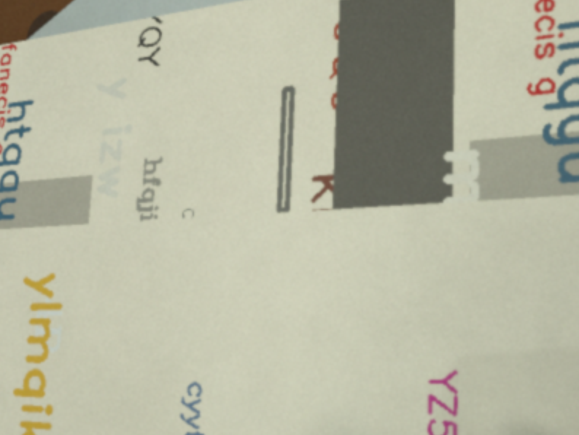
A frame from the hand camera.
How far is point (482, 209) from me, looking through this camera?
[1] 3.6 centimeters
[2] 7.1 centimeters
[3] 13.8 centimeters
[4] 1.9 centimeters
[3] 13.8 centimeters
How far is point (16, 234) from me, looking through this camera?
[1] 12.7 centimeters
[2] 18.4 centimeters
[2] 18.4 centimeters
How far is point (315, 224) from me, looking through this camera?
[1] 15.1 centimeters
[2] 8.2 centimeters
[1] 15.1 centimeters
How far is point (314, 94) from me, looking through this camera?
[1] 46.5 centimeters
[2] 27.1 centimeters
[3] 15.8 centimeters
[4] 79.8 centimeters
[3] 15.8 centimeters
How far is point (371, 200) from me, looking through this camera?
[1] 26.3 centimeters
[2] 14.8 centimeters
[2] 14.8 centimeters
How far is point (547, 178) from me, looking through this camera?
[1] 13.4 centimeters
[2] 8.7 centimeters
[1] 13.4 centimeters
